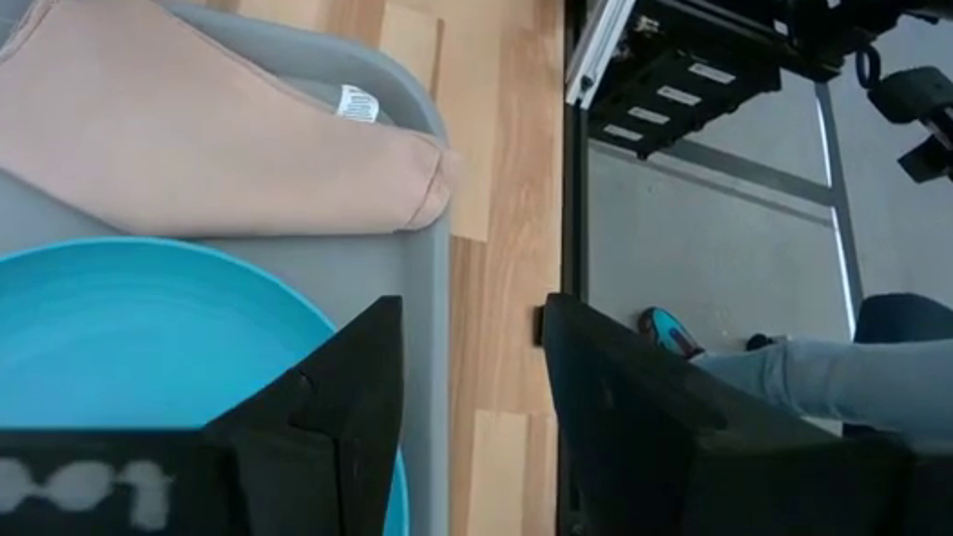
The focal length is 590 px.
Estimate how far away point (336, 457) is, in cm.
5.5
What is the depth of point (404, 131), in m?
0.360
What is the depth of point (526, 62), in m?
0.433
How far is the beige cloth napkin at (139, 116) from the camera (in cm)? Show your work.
Real span ≈ 21.7 cm
Edge pixels: (2, 49), (376, 232)
Span in pixels = √((376 − 2)² + (232 − 49)²) = 416 px
Depth = focal length × real span / span in pixels = 590 × 21.7 / 416 = 30.8 cm
